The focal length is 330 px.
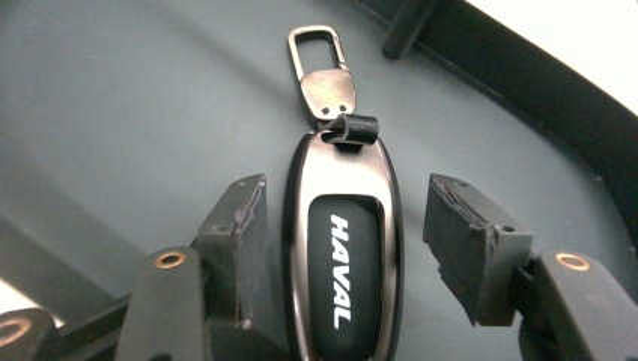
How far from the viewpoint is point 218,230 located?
0.225ft

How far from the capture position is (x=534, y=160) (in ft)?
0.46

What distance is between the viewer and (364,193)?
0.317ft

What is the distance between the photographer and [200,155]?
12.6 centimetres

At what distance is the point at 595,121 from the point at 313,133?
11.1 centimetres

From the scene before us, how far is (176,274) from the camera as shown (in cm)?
6.2

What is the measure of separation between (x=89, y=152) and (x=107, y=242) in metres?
0.04

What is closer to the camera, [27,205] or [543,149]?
[27,205]

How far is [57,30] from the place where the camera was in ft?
0.42

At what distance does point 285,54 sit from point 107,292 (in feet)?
0.37

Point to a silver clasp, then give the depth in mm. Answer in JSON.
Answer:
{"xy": [319, 51], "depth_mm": 139}

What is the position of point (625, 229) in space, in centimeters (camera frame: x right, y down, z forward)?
(12.9, 2.1, 13.7)

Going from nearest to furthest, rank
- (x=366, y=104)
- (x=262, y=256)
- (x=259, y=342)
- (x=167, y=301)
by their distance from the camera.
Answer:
(x=167, y=301)
(x=262, y=256)
(x=259, y=342)
(x=366, y=104)

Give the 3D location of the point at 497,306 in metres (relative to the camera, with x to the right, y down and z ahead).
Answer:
(0.039, 0.027, 0.071)

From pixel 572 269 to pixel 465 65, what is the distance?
104mm

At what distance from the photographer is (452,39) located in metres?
0.13

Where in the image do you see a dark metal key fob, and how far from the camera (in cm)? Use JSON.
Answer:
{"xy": [346, 247], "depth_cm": 9.2}

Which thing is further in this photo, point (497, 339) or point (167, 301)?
point (497, 339)

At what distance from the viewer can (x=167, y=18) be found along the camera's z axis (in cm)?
13.5
